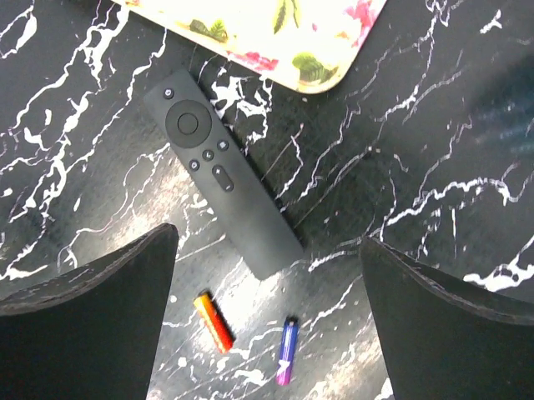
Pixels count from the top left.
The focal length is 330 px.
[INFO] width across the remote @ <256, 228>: 1.5 inches
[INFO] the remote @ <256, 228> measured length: 5.9 inches
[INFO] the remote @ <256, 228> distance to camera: 8.7 inches
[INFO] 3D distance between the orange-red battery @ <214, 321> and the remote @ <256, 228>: 2.9 inches
